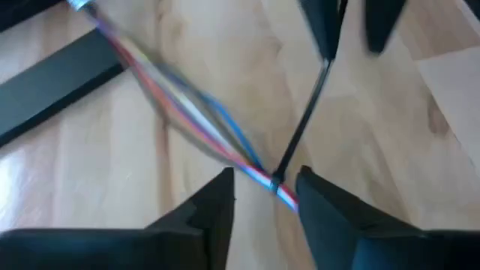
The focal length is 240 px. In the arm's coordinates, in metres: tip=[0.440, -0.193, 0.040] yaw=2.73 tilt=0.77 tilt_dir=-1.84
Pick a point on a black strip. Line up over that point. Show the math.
Black strip: at (54, 83)
Spot straight below the gripper: (268, 196)
Error right in the picture ≈ -0.168 m
Error up in the picture ≈ 0.090 m
Picture right, in the arm's axes = (cos(yaw), sin(yaw)) = (cos(2.73), sin(2.73)) = (-0.916, 0.400)
Picture up, in the arm's axes = (-sin(yaw), cos(yaw)) = (-0.400, -0.916)
Move = error right × picture right + error up × picture up = -0.168 × (-0.916, 0.400) + 0.090 × (-0.400, -0.916) = (0.118, -0.150) m
Target = tip + move = (0.440, -0.193) + (0.118, -0.150) = (0.558, -0.343) m
Length of the move = √(0.118² + (-0.150)²) = 0.191 m
Already lined up (within 0.02 m)? 0.191 ≥ 0.02, so no
